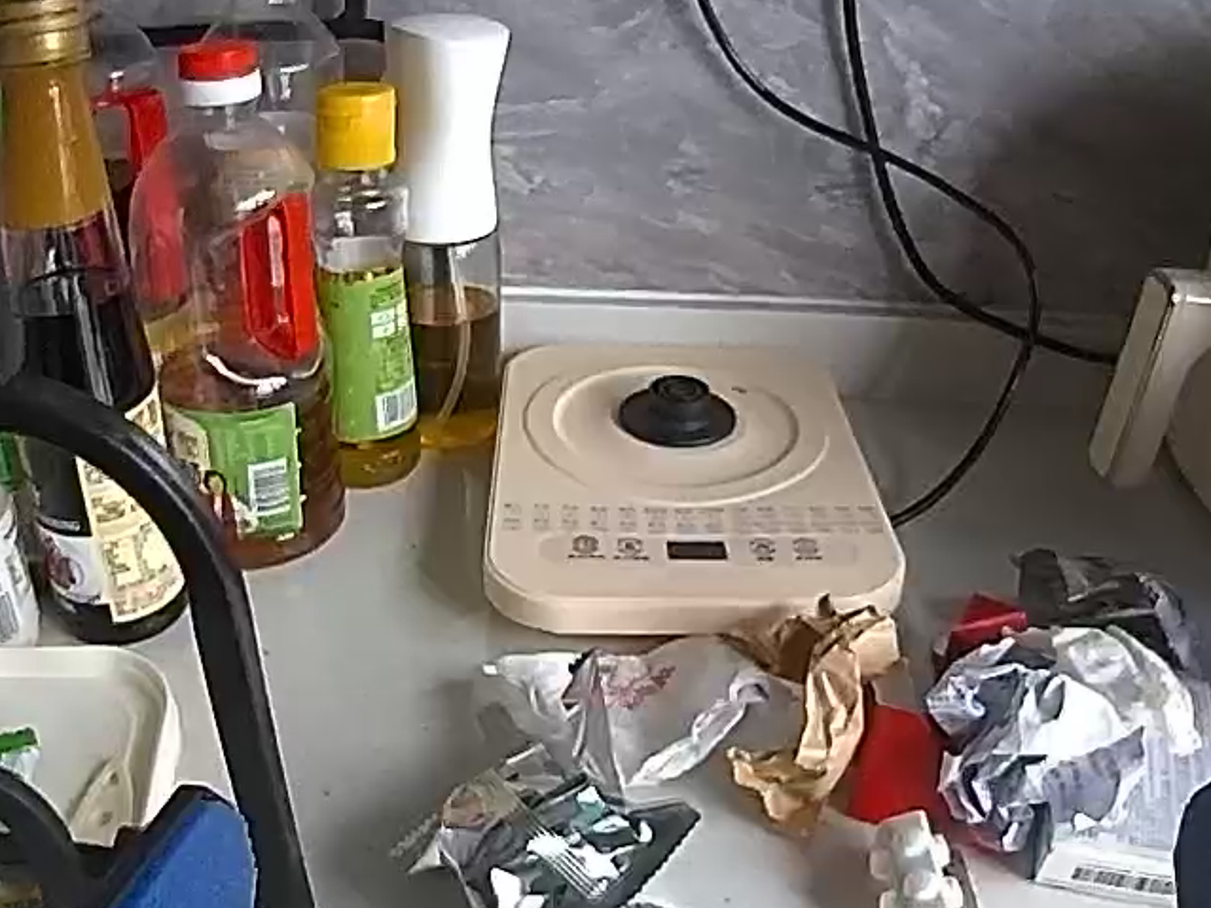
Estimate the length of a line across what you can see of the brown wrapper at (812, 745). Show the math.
Real size ≈ 7.2 cm
Opposite edges: (811, 613), (814, 823)
Size in pixels = √((814 - 811)² + (823 - 613)²) = 210 px
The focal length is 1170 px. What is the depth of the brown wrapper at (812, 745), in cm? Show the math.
Depth = focal length · real size / size in pixels = 1170 · 7.2 / 210 = 40.1 cm
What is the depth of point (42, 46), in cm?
31.8
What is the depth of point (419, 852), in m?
0.35
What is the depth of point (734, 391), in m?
0.59
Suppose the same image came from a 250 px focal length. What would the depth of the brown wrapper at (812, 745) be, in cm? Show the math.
Depth = focal length · real size / size in pixels = 250 · 7.2 / 210 = 8.6 cm
